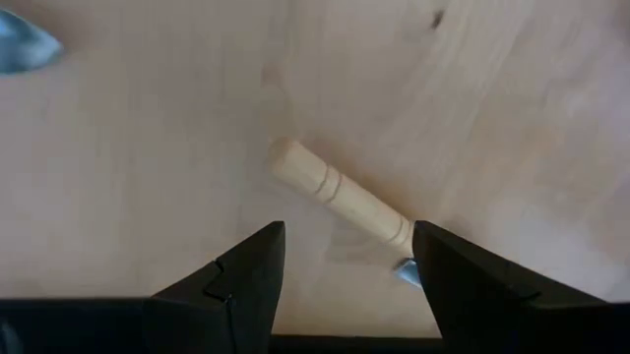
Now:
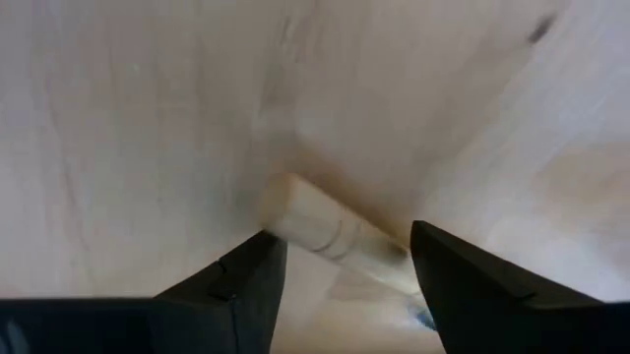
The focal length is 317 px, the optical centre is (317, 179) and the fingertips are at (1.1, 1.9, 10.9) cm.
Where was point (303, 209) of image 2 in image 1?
[298, 163]
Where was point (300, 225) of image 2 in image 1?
[297, 174]
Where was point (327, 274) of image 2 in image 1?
[324, 230]
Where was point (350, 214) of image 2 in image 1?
[334, 170]
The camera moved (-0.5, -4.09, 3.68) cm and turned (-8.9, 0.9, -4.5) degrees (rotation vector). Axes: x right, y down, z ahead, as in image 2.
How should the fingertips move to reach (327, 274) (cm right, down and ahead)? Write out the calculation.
In image 1: (324, 230)
Lens distortion: small
Without the rotation = (324, 230) rotated by (8.9, -0.9, 4.5) degrees = (317, 181)
Shift in y = 181 - 274 = -93 px
Pixels from centre = 181 - 179 = 2 px
Depth = (focal length * move down - pixels from centre * move ahead) / shift = (317 * (-4.09) - 2 * 3.68) / (-93) = (-1296.53 - 7.36) / (-93) = -1303.89 / (-93) = 14.0 cm
Right of the camera = (x - centre x) * depth / focal length = (327 - 317) * 14.0 / 317 = 0.4 cm
Down from the camera = (y - centre y) * depth / focal length = (274 - 179) * 14.0 / 317 = 4.2 cm
Offset = (right, down, depth) - fingertips = (0.4, 4.2, 14.0) - (1.1, 1.9, 10.9) = (-0.7, 2.3, 3.1) cm
Is that point where the fingertips would close? no
